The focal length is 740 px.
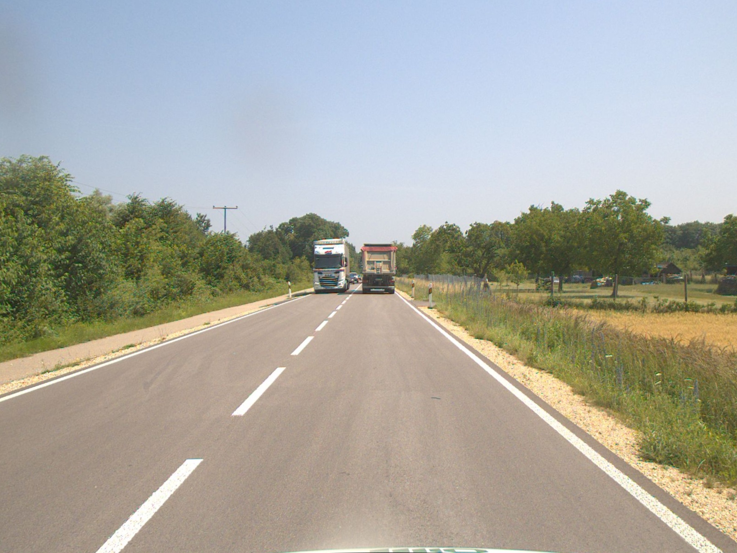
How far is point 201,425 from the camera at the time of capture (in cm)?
758

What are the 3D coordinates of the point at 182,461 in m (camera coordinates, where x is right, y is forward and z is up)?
(-1.54, 6.18, -1.45)

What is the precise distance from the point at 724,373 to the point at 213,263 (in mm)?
41395

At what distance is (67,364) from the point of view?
614 inches

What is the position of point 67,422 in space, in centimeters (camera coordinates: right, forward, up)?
(-326, 816, -151)

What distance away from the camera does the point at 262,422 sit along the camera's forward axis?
7722 millimetres

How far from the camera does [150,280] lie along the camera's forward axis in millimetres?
31199

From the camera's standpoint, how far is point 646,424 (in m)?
8.13

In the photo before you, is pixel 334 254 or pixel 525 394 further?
pixel 334 254

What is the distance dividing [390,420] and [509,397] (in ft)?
6.93

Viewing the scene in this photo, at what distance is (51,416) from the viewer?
845 cm

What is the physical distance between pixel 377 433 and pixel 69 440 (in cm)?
293

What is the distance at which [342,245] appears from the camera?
6284 centimetres

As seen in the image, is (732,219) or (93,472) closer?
(93,472)

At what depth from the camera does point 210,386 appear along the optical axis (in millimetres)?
10457

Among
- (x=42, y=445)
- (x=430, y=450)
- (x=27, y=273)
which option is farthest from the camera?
(x=27, y=273)

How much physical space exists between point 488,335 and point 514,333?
0.92m

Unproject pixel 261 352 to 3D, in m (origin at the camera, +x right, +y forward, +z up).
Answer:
(-2.11, 14.81, -1.43)

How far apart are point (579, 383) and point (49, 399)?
286 inches

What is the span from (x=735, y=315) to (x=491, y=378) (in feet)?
76.6

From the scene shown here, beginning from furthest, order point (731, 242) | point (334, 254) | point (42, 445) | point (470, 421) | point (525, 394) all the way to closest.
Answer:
1. point (731, 242)
2. point (334, 254)
3. point (525, 394)
4. point (470, 421)
5. point (42, 445)

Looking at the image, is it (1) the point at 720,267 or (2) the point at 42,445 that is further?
(1) the point at 720,267

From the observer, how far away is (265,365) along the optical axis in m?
12.6
